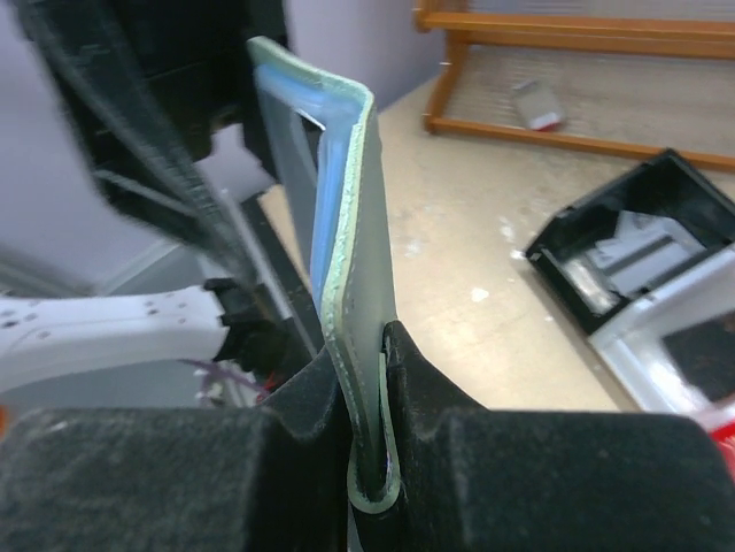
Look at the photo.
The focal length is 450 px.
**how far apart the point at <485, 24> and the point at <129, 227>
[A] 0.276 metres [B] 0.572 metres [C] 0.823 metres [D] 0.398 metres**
[B] 0.572 metres

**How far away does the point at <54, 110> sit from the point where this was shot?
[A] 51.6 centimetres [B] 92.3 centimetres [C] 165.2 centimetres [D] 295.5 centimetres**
[A] 51.6 centimetres

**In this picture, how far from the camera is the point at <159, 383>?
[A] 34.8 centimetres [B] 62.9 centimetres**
[B] 62.9 centimetres

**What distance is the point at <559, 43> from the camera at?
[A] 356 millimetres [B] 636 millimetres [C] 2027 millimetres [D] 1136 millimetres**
[B] 636 millimetres

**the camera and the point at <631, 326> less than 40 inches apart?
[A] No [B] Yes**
[B] Yes

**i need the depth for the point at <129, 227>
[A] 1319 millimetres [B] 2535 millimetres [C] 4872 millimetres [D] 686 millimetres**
[D] 686 millimetres

